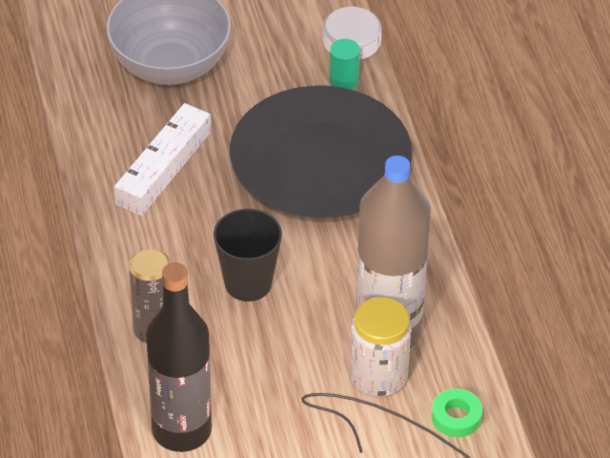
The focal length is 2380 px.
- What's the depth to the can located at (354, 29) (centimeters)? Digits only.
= 344
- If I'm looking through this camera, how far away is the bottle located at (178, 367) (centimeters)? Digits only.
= 285
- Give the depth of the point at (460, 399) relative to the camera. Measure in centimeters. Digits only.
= 302
